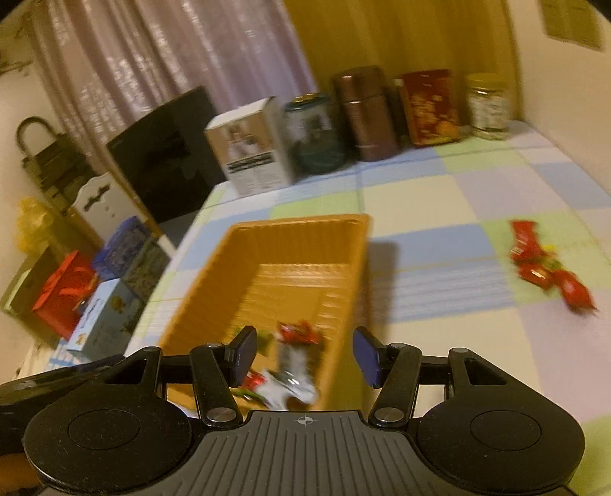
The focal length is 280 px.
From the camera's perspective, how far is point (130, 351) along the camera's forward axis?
39.5 cm

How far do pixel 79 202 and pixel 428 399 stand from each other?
1486 mm

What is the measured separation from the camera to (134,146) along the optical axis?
74.9 centimetres

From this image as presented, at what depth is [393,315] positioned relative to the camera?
29.8 cm

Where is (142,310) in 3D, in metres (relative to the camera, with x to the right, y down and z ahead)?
(-0.526, 0.149, 0.824)

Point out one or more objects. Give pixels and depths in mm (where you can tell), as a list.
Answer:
- orange tray [345, 244]: 366 mm
- loose candies [550, 267]

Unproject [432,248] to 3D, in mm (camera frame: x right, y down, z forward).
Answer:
(168, -21, 344)

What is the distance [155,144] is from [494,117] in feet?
2.973

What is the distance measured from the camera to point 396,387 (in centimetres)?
6.8

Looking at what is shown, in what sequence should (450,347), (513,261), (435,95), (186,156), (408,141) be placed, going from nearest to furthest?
(450,347), (513,261), (435,95), (408,141), (186,156)

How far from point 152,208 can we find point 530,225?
1078 millimetres

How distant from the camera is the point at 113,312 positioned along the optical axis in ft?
2.329

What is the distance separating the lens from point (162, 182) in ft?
2.772

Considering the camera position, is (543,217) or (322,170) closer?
(543,217)

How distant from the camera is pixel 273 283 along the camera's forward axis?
403mm

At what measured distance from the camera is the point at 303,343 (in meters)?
0.287

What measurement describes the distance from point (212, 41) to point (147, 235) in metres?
1.072

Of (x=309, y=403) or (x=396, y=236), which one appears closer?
(x=309, y=403)
